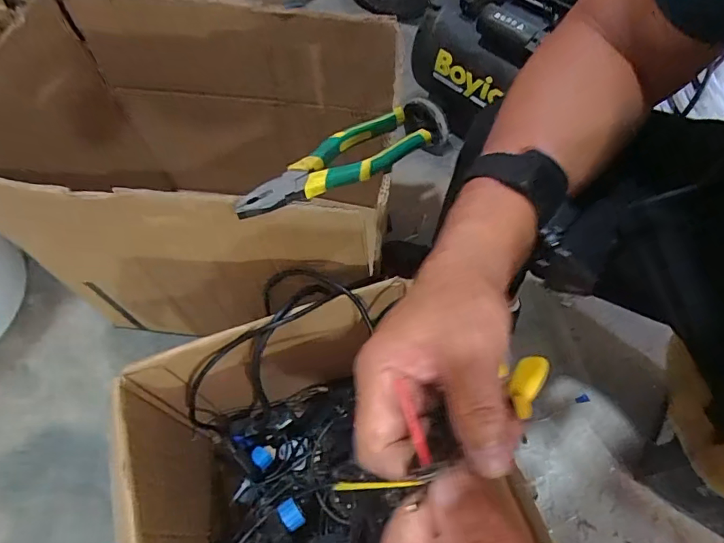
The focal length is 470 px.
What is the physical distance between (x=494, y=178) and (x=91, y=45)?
65.0 centimetres

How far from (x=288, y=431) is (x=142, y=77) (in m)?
0.556

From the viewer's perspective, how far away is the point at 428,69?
0.899 meters

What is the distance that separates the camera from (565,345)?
0.760 metres

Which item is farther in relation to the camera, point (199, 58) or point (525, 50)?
point (525, 50)

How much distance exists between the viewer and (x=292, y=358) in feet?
1.919

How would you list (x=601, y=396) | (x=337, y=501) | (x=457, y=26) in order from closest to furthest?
(x=337, y=501) < (x=601, y=396) < (x=457, y=26)

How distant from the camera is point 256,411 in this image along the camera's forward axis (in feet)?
2.258

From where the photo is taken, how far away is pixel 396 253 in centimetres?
77.7

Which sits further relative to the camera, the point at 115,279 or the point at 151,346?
the point at 151,346

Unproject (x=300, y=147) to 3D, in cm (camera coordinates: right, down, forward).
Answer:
(-10.4, -21.2, 81.5)

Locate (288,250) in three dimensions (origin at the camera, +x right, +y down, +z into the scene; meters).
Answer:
(-0.079, -0.023, 0.524)

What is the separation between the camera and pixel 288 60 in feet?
2.088

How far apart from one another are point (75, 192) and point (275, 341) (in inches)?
9.53

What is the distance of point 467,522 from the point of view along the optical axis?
180 mm

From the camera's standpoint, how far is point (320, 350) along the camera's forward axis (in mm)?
593

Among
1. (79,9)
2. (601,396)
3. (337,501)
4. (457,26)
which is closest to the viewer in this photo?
(337,501)

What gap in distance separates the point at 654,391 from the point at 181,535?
69.6 centimetres

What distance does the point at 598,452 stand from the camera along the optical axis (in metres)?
0.694

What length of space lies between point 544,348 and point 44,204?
2.284 ft

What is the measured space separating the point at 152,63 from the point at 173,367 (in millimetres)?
448

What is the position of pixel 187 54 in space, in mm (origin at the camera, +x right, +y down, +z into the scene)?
(-241, -302, 674)

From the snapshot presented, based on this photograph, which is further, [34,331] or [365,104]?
[34,331]
